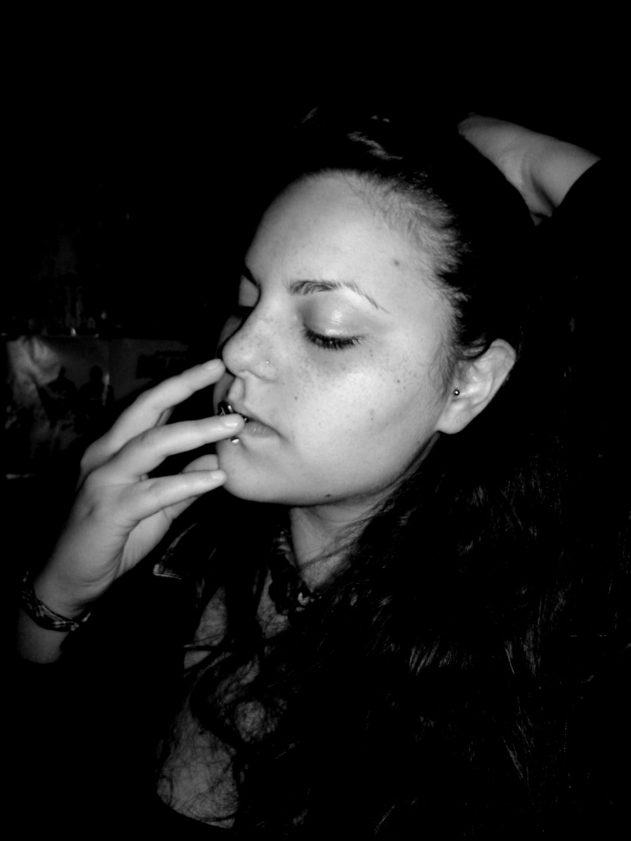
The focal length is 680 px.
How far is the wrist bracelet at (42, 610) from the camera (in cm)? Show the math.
Endpoints: (22, 581), (86, 622)
True size ≈ 4.8 cm
Size in pixels = √((86 - 22)² + (622 - 581)²) = 76 px
Distance from the camera = focal length · true size / size in pixels = 680 · 4.8 / 76 = 42.9 cm
